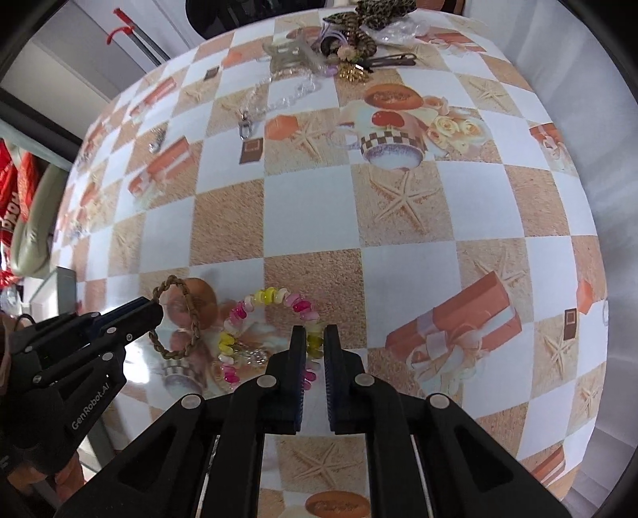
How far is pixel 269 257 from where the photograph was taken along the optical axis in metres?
0.166

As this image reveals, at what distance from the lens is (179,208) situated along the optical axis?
7.46 inches

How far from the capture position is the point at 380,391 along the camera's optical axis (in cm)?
6.6

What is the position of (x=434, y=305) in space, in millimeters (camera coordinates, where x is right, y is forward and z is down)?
(77, 141, 21)

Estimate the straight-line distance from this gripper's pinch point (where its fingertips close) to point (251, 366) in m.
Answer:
0.059

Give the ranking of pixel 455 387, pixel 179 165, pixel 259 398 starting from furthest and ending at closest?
pixel 179 165 > pixel 455 387 > pixel 259 398

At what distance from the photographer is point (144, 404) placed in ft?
0.560

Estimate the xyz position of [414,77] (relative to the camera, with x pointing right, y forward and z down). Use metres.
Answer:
(0.099, 0.167, -0.189)

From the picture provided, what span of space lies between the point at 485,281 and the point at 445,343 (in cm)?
5.0

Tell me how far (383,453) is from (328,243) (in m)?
0.131

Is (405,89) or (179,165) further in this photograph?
(179,165)

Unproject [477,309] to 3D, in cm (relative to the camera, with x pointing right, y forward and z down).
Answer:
(10.8, 13.5, 2.5)

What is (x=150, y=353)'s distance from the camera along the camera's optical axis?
175 millimetres

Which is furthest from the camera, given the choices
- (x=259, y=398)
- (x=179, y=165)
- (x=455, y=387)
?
(x=179, y=165)

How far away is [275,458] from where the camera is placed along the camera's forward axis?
5.66 inches

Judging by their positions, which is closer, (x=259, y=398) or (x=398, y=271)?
(x=259, y=398)

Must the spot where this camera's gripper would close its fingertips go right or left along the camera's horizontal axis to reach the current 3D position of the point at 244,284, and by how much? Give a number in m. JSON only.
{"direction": "left", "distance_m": 0.049}

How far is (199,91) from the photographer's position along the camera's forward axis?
0.215 m

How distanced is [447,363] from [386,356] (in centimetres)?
4.2

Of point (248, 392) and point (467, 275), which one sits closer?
point (248, 392)

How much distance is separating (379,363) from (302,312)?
61 mm

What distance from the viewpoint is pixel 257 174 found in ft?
0.584

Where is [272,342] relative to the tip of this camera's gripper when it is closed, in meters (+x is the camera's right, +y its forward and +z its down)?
(-0.028, 0.028, 0.010)

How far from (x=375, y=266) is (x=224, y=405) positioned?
11.8 cm

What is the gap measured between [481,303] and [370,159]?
127 mm

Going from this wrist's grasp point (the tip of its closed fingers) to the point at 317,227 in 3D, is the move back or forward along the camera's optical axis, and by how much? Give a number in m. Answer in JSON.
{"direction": "forward", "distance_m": 0.033}

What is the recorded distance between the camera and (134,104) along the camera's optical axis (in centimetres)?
24.9
